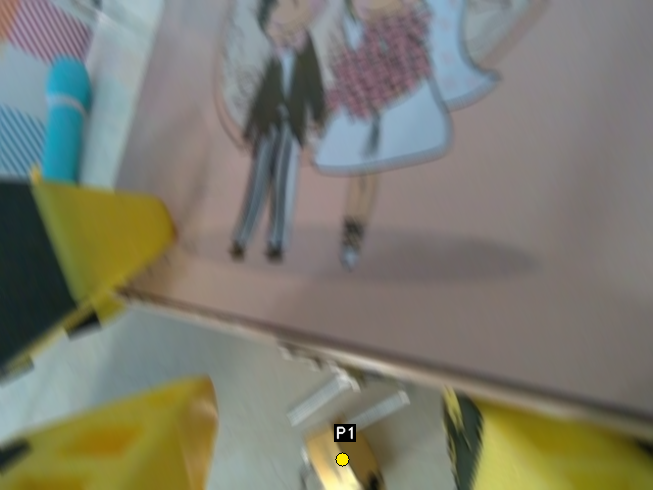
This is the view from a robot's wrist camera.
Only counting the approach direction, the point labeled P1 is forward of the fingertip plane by 3 cm.
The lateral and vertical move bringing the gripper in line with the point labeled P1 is 1 cm right and 6 cm down.
